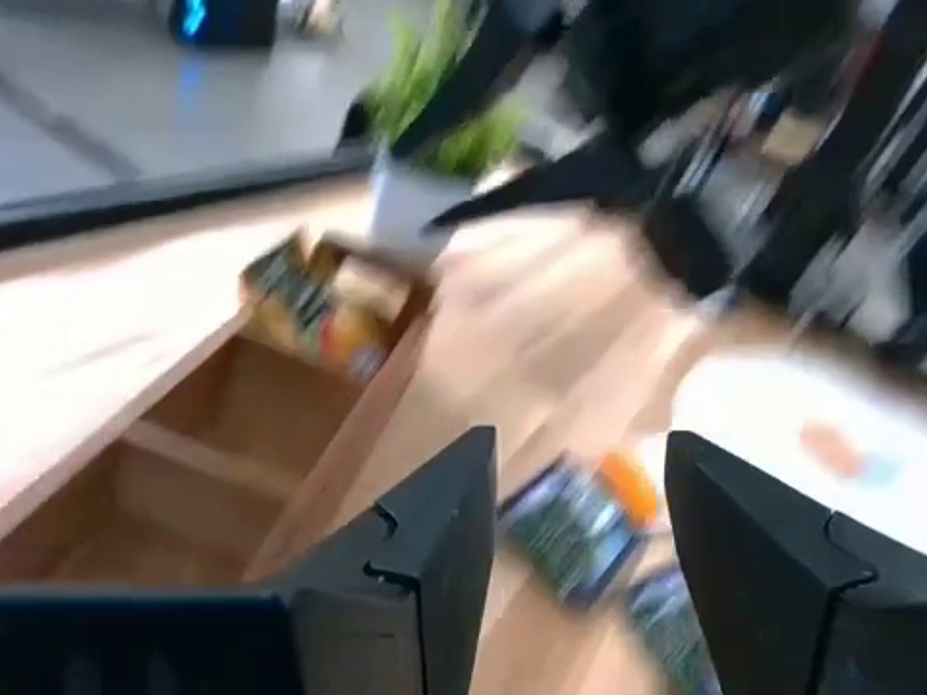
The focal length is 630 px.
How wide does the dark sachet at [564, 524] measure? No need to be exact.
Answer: 7 cm
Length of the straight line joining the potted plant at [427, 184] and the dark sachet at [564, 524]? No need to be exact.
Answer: 25 cm
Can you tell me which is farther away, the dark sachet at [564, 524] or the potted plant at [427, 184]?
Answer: The potted plant
